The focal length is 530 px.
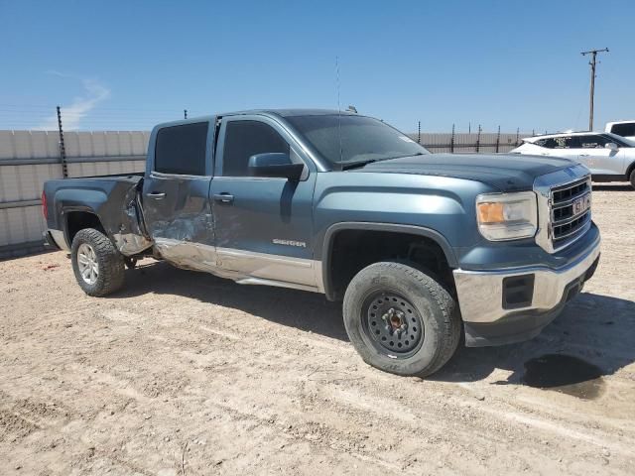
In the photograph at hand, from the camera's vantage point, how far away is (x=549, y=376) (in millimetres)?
3645

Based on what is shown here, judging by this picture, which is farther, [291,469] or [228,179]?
[228,179]

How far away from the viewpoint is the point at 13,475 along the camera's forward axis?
281 cm

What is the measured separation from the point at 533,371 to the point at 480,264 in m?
1.08

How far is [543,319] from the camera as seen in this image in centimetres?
335

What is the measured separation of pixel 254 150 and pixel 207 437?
245 cm

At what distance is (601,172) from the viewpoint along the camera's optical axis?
14.3 metres

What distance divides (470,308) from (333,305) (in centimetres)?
232

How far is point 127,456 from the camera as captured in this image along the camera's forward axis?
2918 mm

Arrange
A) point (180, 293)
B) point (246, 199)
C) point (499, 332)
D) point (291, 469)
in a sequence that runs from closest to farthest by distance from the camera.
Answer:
point (291, 469) < point (499, 332) < point (246, 199) < point (180, 293)

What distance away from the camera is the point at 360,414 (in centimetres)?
327

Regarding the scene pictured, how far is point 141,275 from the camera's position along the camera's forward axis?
288 inches

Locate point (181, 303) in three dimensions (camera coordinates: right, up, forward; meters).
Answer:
(-1.50, -0.73, 5.82)

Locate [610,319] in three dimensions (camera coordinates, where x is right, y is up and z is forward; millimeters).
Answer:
(2545, -711, 4598)

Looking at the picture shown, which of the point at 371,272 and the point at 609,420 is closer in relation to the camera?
the point at 609,420

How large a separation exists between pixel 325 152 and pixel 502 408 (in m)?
2.23

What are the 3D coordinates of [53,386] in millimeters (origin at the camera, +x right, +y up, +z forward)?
(-1931, -1083, 3867)

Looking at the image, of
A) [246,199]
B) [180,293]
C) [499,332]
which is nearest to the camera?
[499,332]

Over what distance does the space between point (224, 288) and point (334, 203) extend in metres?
2.95

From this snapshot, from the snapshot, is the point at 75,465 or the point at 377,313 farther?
the point at 377,313

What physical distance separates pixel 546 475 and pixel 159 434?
6.96 feet

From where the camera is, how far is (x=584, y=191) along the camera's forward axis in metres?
4.05

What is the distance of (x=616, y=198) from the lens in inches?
511
